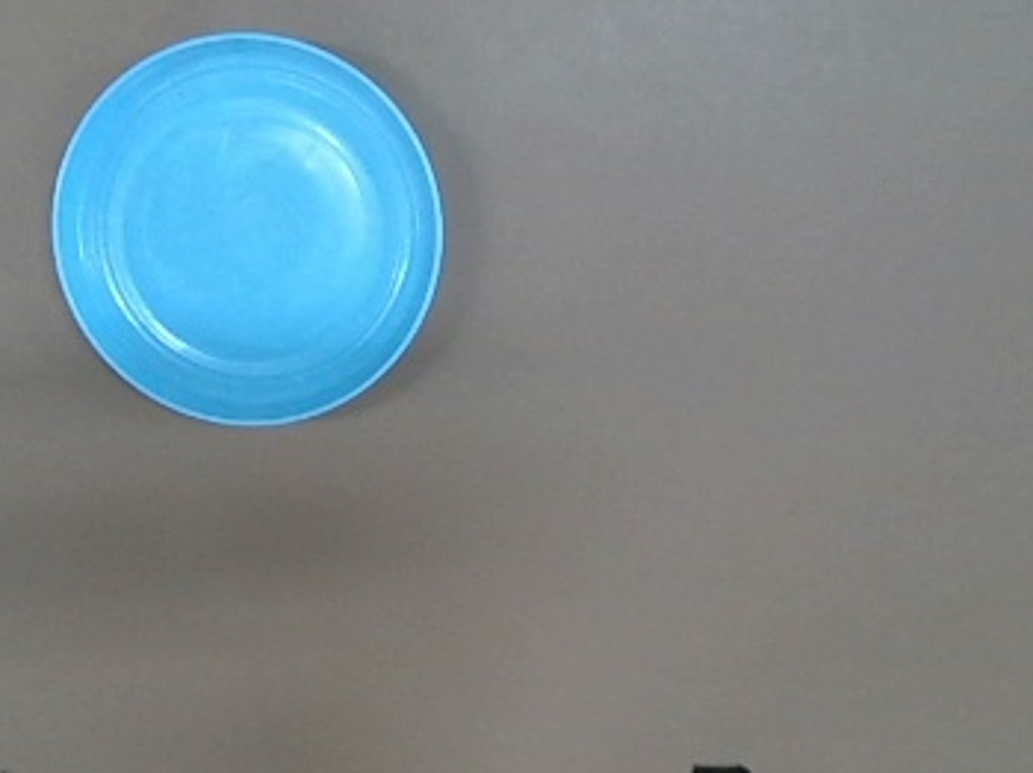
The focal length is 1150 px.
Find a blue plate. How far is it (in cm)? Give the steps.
Position in the image: (249, 205)
Edge pixels: (247, 33), (247, 423)
Size in pixels = 423 − 33 = 390 px
Physical size ≈ 19.7 cm
Depth = focal length × physical size ÷ size in pixels = 1150 × 19.7 ÷ 390 = 58.1 cm
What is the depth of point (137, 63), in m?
0.590
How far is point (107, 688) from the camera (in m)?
0.651
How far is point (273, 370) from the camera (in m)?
0.604
